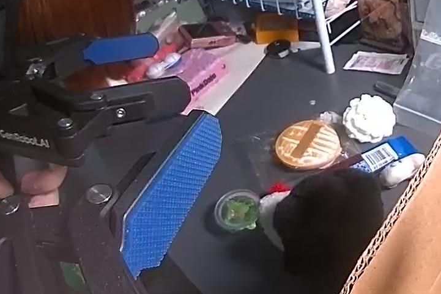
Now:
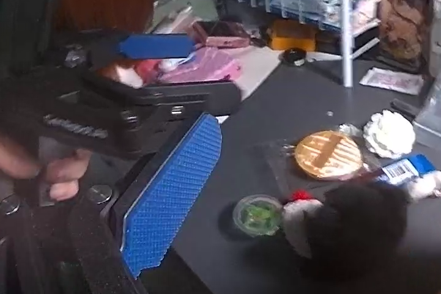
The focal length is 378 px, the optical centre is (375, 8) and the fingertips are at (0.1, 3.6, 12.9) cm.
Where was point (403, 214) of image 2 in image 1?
[375, 201]
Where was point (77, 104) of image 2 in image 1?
[27, 116]
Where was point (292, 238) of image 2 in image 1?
[269, 232]
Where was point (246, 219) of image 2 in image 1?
[226, 214]
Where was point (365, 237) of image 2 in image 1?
[332, 227]
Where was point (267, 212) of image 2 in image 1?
[246, 206]
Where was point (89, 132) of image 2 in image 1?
[36, 142]
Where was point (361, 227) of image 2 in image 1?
[328, 217]
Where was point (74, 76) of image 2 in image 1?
[28, 89]
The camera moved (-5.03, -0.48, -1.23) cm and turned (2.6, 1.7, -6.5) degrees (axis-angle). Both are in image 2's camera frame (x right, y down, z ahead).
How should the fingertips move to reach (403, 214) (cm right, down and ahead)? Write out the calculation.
Match in image 1: (375, 201)
Lens distortion: too large to triangulate
Depth ≈ 28.2 cm
Right of the camera ≈ 2.3 cm
Down from the camera ≈ 17.3 cm
Offset = (right, down, depth) - fingertips = (2.3, 17.3, 28.2) - (0.1, 3.6, 12.9) = (2.2, 13.7, 15.3) cm
Between the fingers? no
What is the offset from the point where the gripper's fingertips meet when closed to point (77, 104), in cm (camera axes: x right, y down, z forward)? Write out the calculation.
Match in image 1: (27, 116)
Lens distortion: too large to triangulate
Depth ≈ 12.2 cm
Right of the camera ≈ -13.0 cm
Down from the camera ≈ 4.2 cm
Offset = (right, down, depth) - fingertips = (-13.0, 4.2, 12.2) - (0.1, 3.6, 12.9) = (-13.1, 0.6, -0.7) cm
Between the fingers? no
